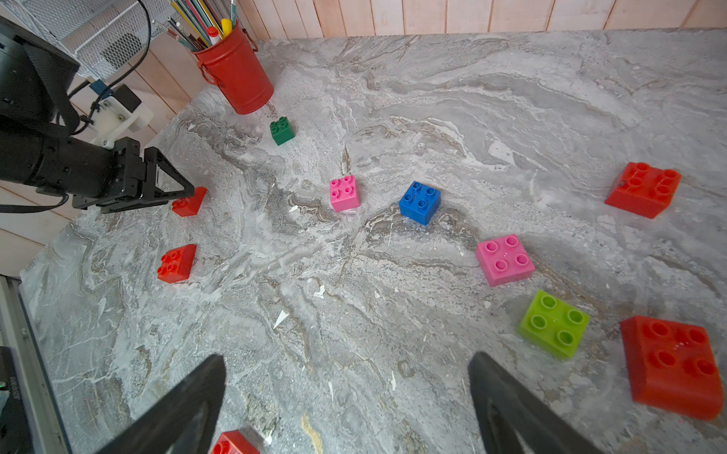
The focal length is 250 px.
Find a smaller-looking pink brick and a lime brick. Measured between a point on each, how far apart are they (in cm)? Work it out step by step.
Smaller-looking pink brick: pixel (503, 259), depth ≈ 21.3 cm
Lime brick: pixel (554, 324), depth ≈ 18.2 cm
Offset across the image ≈ 4.3 cm
Depth offset = 21.3 - 18.2 = 3.1 cm
Straight-line distance = √(offset across the image² + depth offset²) = √(4.3² + 3.1²) = 5.3 cm
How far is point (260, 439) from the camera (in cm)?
22.3
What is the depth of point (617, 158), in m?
0.244
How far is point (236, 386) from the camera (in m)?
0.252
